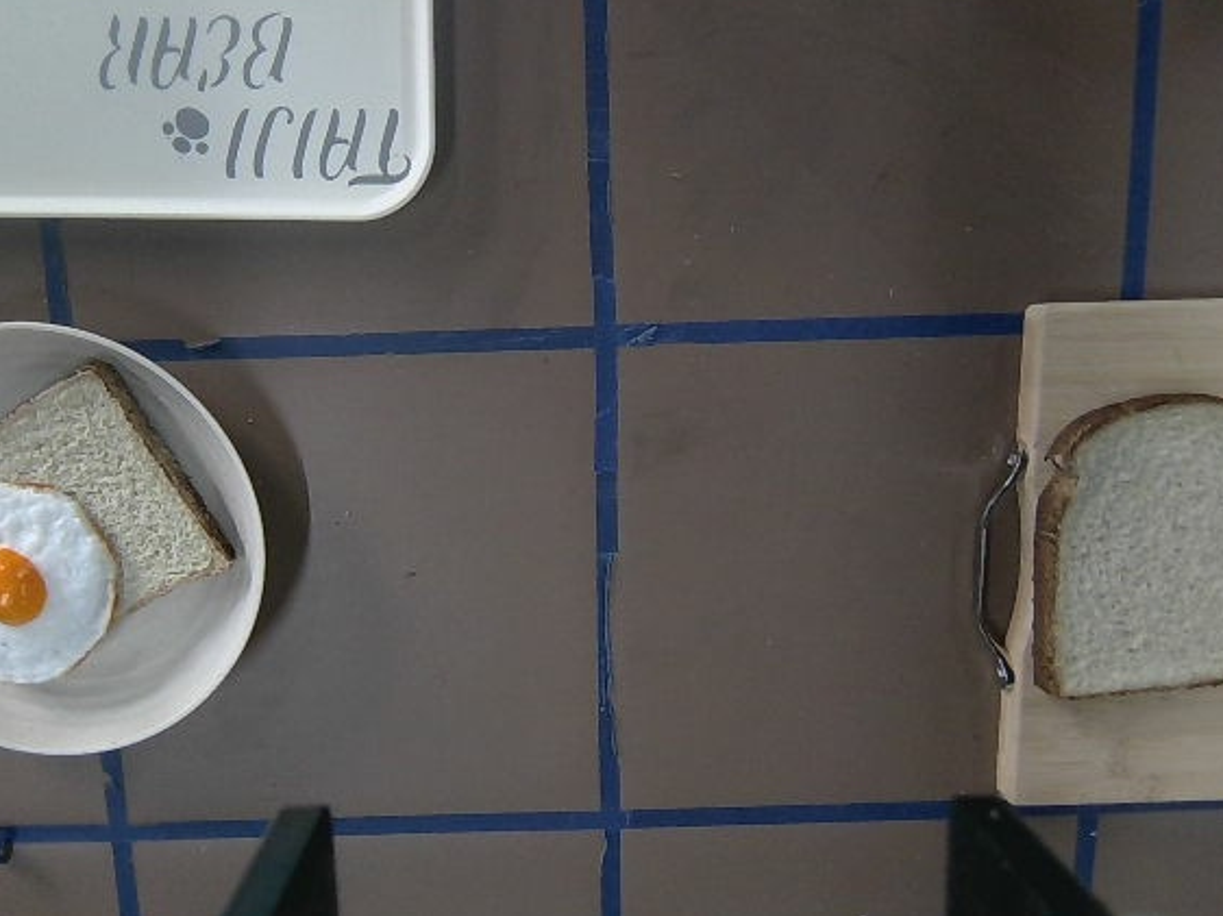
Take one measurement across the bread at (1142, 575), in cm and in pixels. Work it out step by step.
Real size ≈ 13.3 cm
Opposite edges: (1142, 397), (1142, 688)
Size in pixels = 688 - 397 = 291 px
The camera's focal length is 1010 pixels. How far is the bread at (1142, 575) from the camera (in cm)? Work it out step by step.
Distance from the camera = focal length × real size / size in pixels = 1010 × 13.3 / 291 = 46.2 cm
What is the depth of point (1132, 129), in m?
0.44
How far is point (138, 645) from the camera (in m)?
0.48
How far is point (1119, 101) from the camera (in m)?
0.43
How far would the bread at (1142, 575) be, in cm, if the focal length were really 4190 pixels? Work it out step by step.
Distance from the camera = focal length × real size / size in pixels = 4190 × 13.3 / 291 = 191.5 cm
